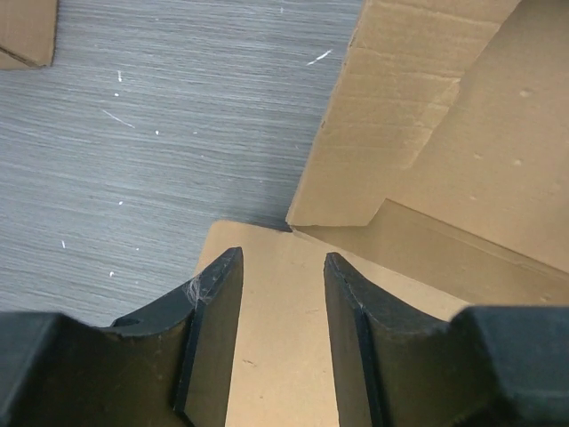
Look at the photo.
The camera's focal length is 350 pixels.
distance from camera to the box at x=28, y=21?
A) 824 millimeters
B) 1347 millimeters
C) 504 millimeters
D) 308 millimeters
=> D
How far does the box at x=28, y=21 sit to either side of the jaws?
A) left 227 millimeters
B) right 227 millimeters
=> A
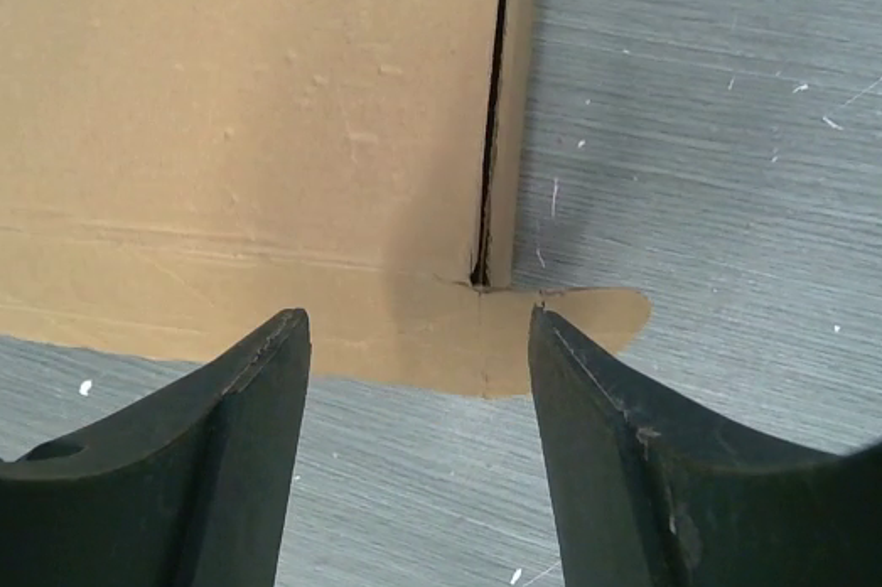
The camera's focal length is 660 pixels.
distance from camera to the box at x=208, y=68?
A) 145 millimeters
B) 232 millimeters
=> B
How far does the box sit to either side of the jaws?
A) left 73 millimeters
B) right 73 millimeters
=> A
